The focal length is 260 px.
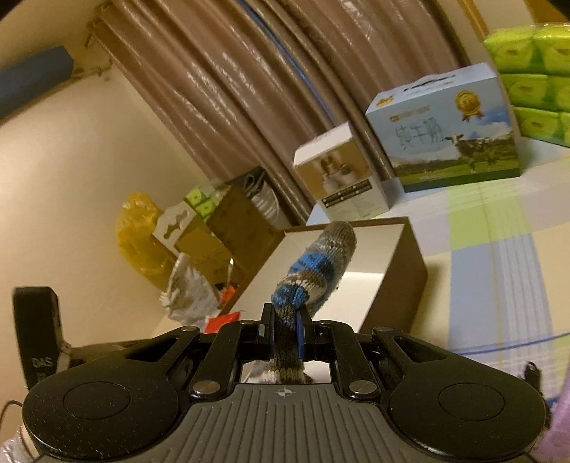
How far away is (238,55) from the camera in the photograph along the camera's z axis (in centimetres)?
119.1

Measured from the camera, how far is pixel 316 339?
3.62 inches

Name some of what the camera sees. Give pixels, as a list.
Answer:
- striped knitted pouch (314, 271)

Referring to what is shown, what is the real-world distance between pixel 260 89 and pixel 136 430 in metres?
1.579

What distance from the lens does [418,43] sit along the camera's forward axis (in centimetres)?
87.7

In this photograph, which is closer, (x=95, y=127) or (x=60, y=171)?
(x=60, y=171)

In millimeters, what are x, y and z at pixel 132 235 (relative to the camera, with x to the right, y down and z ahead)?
(-846, -64, 1316)

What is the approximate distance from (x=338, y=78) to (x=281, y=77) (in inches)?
12.06

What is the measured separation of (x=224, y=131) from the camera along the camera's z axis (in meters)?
1.591

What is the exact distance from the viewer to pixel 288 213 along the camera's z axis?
68.71 inches

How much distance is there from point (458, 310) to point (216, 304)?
1030mm

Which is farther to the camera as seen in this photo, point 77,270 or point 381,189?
point 77,270

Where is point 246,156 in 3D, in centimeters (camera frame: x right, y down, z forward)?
(-24.8, -59.4, 168.7)

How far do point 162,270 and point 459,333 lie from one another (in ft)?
4.887

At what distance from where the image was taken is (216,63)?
1235 millimetres

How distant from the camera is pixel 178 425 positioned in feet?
0.141

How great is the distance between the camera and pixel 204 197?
1.383 metres

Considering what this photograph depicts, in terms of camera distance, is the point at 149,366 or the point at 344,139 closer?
the point at 149,366
